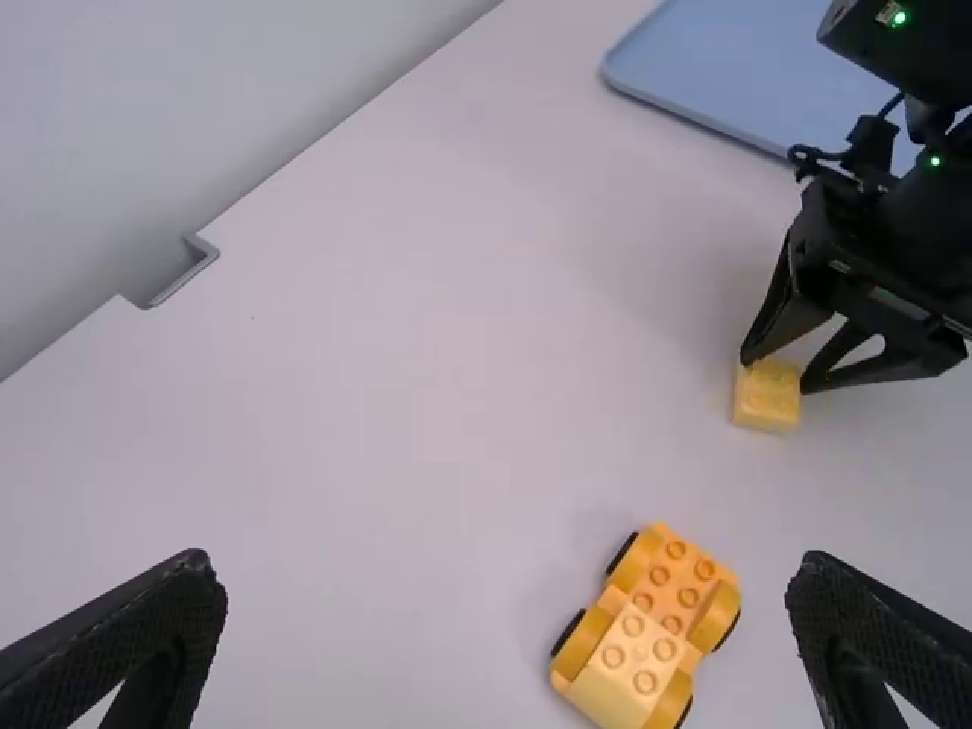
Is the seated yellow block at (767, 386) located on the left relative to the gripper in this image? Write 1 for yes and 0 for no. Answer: 0
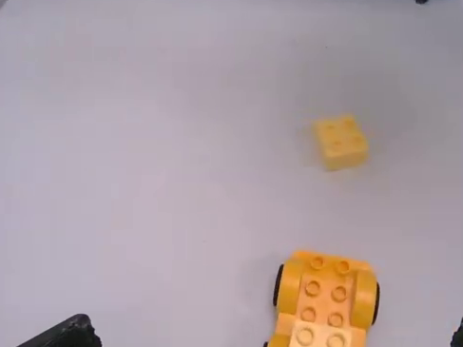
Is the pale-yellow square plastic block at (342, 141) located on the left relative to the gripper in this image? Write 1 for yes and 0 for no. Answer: 0
